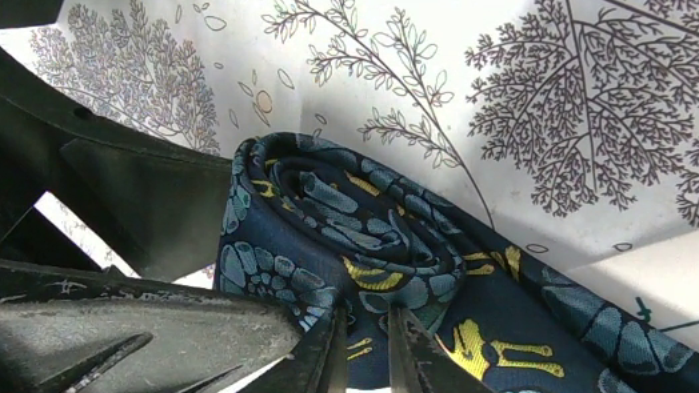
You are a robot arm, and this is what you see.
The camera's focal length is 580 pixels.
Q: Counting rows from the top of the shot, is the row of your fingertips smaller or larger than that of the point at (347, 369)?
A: Smaller.
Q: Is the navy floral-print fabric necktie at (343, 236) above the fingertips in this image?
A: Yes.
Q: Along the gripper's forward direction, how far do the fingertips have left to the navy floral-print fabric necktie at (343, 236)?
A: 13 mm.
